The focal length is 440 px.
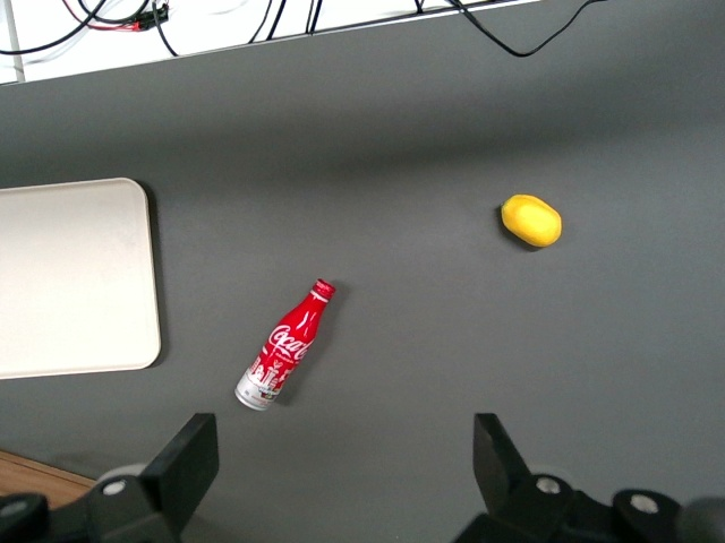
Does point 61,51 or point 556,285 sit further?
point 61,51

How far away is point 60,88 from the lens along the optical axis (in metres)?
0.615

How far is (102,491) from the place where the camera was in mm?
96

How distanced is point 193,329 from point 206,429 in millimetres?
520

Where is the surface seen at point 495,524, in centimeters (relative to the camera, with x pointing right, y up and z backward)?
(2.3, -4.5, -7.6)

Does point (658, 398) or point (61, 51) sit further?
point (61, 51)

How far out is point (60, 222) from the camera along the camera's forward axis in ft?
2.027

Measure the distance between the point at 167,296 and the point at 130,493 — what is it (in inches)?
22.34

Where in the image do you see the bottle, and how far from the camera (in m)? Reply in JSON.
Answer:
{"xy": [284, 347], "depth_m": 0.556}

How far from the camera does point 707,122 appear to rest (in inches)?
22.77

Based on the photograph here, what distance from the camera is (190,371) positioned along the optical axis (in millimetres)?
614

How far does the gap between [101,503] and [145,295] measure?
584mm

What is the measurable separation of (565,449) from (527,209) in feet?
1.092

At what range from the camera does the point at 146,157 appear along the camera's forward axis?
612 millimetres

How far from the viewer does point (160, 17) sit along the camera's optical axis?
0.614 meters

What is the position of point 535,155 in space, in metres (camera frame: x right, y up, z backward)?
(0.226, 0.158, -0.587)

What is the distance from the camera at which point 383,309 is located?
599mm
